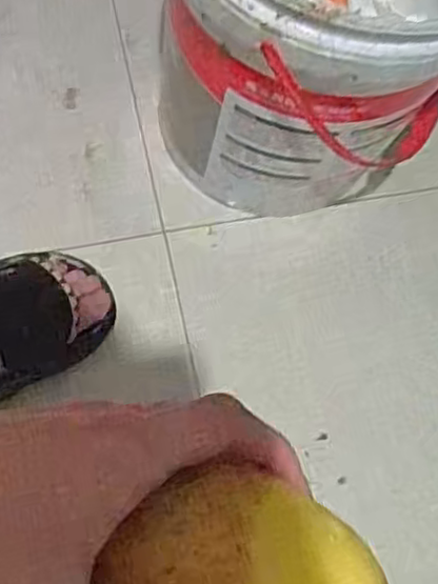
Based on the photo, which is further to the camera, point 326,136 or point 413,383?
point 413,383

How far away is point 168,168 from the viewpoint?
32.39 inches

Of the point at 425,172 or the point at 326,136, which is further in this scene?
the point at 425,172

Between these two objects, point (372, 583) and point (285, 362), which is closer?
point (372, 583)

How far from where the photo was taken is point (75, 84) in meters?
0.847

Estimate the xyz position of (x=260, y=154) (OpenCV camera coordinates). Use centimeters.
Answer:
(4.0, -13.6, 69.7)

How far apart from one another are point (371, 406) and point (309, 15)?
1.533 ft

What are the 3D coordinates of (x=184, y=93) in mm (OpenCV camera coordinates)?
(-40, -233, 821)

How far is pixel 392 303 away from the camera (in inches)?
33.39

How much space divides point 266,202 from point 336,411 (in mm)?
245

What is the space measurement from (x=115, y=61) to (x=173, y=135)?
0.112 m

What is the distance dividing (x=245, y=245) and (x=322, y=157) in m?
0.193

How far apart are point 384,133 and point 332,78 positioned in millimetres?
155

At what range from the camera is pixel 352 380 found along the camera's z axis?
0.825 meters

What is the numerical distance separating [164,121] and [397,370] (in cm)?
39.8

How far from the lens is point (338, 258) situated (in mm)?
850

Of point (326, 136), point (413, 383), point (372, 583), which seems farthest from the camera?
point (413, 383)

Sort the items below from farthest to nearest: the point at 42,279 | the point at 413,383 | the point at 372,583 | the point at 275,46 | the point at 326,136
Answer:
1. the point at 413,383
2. the point at 42,279
3. the point at 326,136
4. the point at 275,46
5. the point at 372,583

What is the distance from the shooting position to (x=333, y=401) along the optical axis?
2.675 ft

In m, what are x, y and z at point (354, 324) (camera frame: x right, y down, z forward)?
(0.153, 0.036, 0.839)

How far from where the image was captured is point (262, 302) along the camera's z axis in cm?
83.7

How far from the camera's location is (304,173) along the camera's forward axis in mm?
717

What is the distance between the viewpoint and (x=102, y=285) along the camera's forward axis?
75.1 cm
